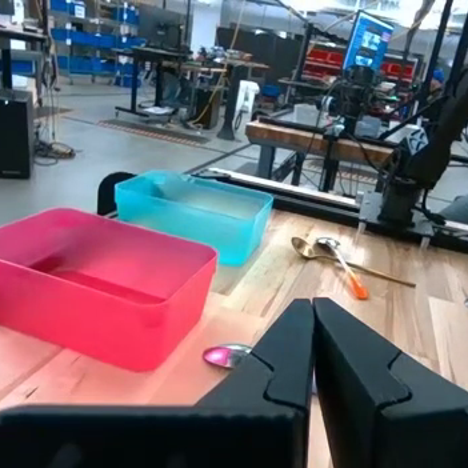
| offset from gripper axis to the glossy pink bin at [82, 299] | left: 15.5 cm, then down: 9.2 cm |
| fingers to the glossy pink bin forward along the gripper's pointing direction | 18.9 cm |
